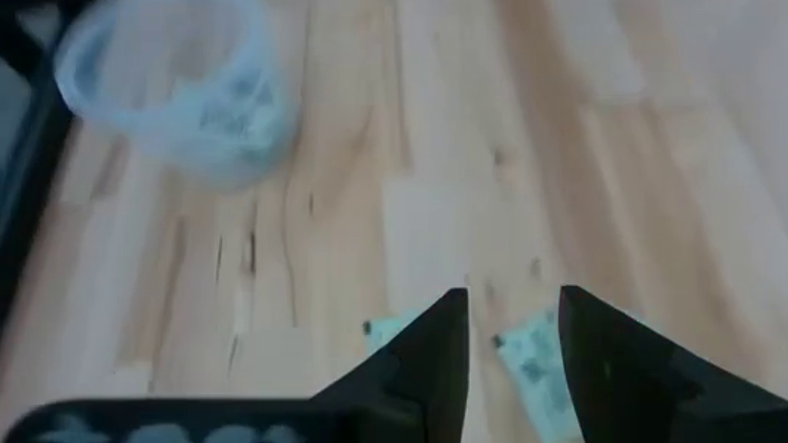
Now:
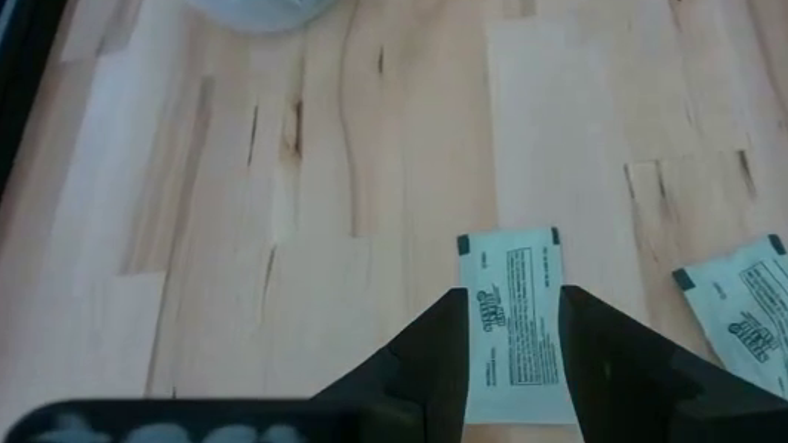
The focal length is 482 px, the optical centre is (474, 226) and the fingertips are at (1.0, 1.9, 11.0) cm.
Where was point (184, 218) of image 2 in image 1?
[167, 321]
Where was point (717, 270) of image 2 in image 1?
[516, 334]
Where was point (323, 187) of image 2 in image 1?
[271, 295]
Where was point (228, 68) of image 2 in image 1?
[199, 211]
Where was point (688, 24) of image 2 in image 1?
[504, 181]
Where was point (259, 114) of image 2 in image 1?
[224, 244]
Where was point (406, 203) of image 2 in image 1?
[329, 303]
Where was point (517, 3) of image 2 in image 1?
[402, 162]
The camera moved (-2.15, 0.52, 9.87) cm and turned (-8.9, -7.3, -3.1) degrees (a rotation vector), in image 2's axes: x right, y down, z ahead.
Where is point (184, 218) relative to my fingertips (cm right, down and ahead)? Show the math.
Same point in image 1: (167, 321)
Lens distortion: small
Corrected for the turn = (167, 321) rotated by (8.9, 7.3, 3.1) degrees = (249, 227)
Shift in x = 249 - 184 = 65 px
Pixels from centre = 249 - 474 = -225 px
Depth = (focal length * move right - pixels from centre * move ahead) / shift = (482 * (-2.15) - (-225) * 9.87) / 65 = (-1036.3 - (-2220.75)) / 65 = 1184.45 / 65 = 18.2 cm
Right of the camera = (x - centre x) * depth / focal length = (184 - 474) * 18.2 / 482 = -11.0 cm
Down from the camera = (y - centre y) * depth / focal length = (218 - 226) * 18.2 / 482 = -0.3 cm
Offset = (right, down, depth) - fingertips = (-11.0, -0.3, 18.2) - (1.0, 1.9, 11.0) = (-12.0, -2.2, 7.2) cm
If I closed now, would that point be between the fingertips? no
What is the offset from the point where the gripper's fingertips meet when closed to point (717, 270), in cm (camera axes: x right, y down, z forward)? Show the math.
Same point in image 1: (516, 334)
Lens distortion: small
Corrected for the turn = (516, 334) rotated by (8.9, 7.3, 3.1) degrees = (573, 262)
Shift in x = 573 - 717 = -144 px
Pixels from centre = 573 - 474 = 99 px
Depth = (focal length * move right - pixels from centre * move ahead) / shift = (482 * (-2.15) - 99 * 9.87) / (-144) = (-1036.3 - 977.13) / (-144) = -2013.43 / (-144) = 14.0 cm
Right of the camera = (x - centre x) * depth / focal length = (717 - 474) * 14.0 / 482 = 7.1 cm
Down from the camera = (y - centre y) * depth / focal length = (270 - 226) * 14.0 / 482 = 1.3 cm
Offset = (right, down, depth) - fingertips = (7.1, 1.3, 14.0) - (1.0, 1.9, 11.0) = (6.1, -0.6, 3.0) cm
If I closed now, would that point be between the fingertips? no
